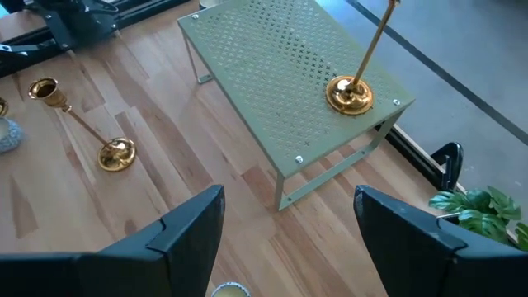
Tell me if the potted plant at (484, 209) is further right than the fingers.
(a) Yes
(b) No
Answer:
a
Looking down the gripper's axis, how far ahead of the tips is the potted plant at (484, 209)?
(a) 34.7 cm
(b) 20.6 cm
Answer:
b
